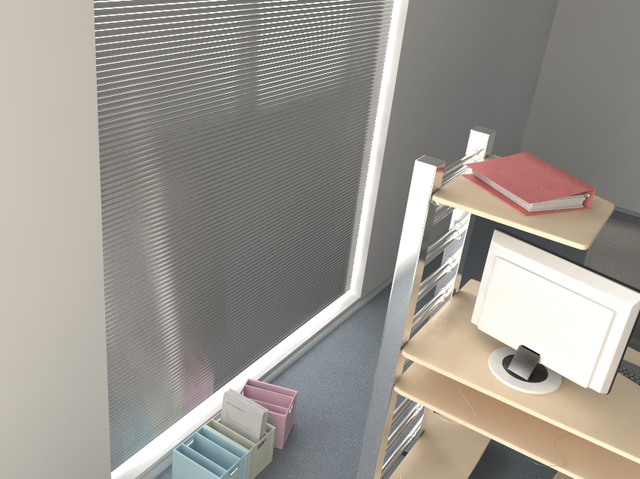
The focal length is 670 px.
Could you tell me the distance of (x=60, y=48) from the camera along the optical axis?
1775 millimetres

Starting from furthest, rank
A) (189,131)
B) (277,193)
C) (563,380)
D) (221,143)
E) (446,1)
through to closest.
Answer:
(446,1)
(277,193)
(221,143)
(189,131)
(563,380)

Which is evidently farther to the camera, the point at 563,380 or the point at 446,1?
the point at 446,1

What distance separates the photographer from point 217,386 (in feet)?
10.5

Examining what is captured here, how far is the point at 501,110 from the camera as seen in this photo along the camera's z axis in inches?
217

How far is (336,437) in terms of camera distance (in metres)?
3.15

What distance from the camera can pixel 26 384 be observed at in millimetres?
2073

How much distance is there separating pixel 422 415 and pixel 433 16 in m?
2.17

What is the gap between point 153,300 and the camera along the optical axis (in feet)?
8.45

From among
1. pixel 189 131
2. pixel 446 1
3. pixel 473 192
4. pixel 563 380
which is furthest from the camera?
pixel 446 1

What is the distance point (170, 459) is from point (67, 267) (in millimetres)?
1212

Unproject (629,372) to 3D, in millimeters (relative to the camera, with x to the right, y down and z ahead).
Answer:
(1190, 514, 2580)

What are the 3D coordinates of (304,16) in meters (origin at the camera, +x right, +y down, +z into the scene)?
(-0.06, -0.93, 2.79)

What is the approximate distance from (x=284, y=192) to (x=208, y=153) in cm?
64

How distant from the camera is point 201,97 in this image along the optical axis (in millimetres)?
2416

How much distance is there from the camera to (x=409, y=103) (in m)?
3.85

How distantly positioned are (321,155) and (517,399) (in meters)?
1.62

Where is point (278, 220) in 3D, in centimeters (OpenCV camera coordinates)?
(-20, -9, 316)

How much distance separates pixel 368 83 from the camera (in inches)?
137

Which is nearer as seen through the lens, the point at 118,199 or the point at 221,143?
the point at 118,199

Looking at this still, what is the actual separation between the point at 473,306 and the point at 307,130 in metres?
1.13

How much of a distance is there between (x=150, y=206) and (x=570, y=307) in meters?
1.45

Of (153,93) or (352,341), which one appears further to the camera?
(352,341)
